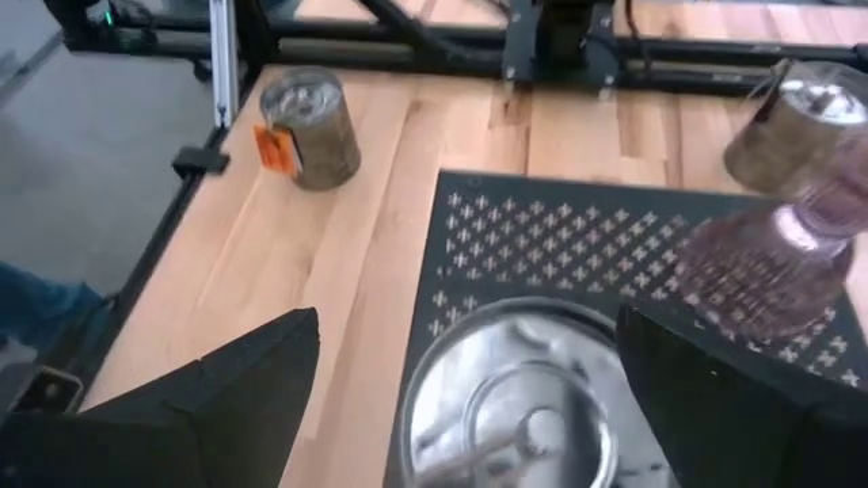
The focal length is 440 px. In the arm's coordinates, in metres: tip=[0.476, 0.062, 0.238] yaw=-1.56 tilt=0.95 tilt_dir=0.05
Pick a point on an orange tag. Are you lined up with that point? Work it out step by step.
Orange tag: pixel (273, 137)
Where the gripper would land if lowered straight down: (470, 355)
Offset right in the picture: about -0.157 m
Offset up in the picture: about 0.247 m
Picture right, in the arm's axes = (cos(yaw), sin(yaw)) = (cos(-1.56), sin(-1.56)) = (0.011, -1.000)
Picture up, in the arm's axes = (-sin(yaw), cos(yaw)) = (1.000, 0.011)
Move = offset right * picture right + offset up * picture up = -0.157 * (0.011, -1.000) + 0.247 * (1.000, 0.011) = (0.245, 0.160) m
Target = tip + move = (0.476, 0.062) + (0.245, 0.160) = (0.721, 0.222) m
Distance to move = sqrt(0.245^2 + 0.160^2) = 0.293 m
Lined up (within 0.02 m)? 0.293 >= 0.02, so no
